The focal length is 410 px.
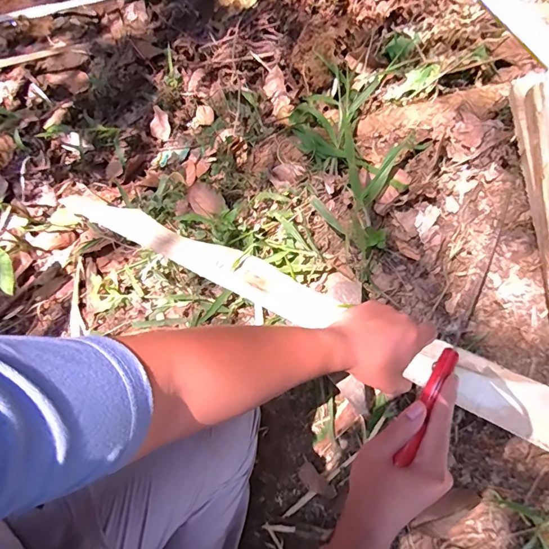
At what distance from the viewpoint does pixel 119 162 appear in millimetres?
1076

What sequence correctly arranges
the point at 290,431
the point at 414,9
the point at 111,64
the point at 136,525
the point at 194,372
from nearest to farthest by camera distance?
the point at 194,372 → the point at 136,525 → the point at 290,431 → the point at 414,9 → the point at 111,64

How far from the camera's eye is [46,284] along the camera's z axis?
926 mm

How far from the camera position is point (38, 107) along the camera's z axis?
1156mm

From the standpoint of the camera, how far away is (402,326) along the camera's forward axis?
506mm

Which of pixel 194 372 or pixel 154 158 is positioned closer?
pixel 194 372

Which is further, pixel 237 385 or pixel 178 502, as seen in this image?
pixel 178 502

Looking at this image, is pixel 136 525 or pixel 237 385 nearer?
pixel 237 385

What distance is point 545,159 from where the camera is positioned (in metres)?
0.521

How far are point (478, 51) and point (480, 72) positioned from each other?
0.218ft

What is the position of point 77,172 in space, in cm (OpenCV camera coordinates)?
(-52.9, -27.4, 109.0)

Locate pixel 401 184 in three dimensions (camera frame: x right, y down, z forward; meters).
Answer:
(0.192, -0.136, 0.613)

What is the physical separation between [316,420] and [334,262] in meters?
0.246

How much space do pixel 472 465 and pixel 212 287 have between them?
0.491 meters

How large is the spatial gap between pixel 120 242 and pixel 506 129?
2.650 ft

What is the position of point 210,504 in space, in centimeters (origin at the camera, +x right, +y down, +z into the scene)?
(-8.6, 30.8, 54.4)

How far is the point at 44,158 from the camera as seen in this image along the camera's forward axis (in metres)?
1.129

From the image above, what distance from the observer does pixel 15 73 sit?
120.0 centimetres

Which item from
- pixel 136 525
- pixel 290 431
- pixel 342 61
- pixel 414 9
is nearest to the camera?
pixel 136 525

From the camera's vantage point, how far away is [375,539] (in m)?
0.374

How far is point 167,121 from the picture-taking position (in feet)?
3.689

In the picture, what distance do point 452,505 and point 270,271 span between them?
417mm

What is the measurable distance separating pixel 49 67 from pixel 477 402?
1405mm
